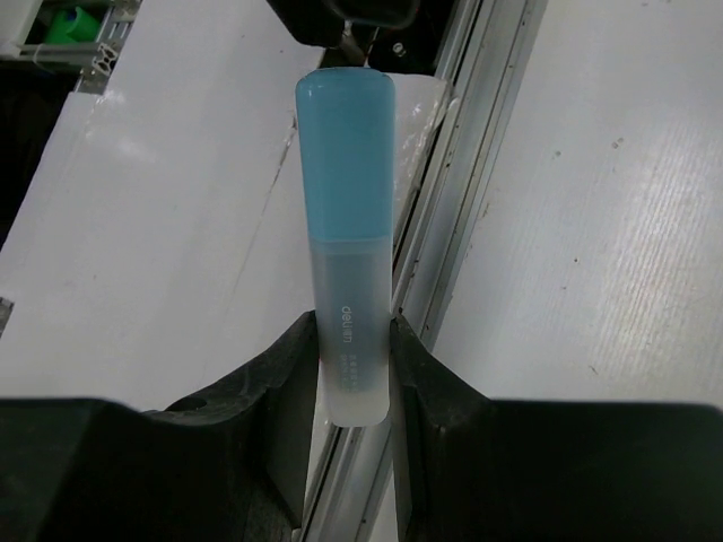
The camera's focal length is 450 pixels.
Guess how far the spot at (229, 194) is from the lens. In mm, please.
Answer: 469 millimeters
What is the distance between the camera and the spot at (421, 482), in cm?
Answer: 5.5 centimeters
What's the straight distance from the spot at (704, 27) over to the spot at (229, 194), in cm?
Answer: 42.8 centimeters
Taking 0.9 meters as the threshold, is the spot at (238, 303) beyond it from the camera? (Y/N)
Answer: N
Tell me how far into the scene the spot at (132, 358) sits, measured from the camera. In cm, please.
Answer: 47.3 centimeters
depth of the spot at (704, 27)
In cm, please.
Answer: 31.4 centimeters
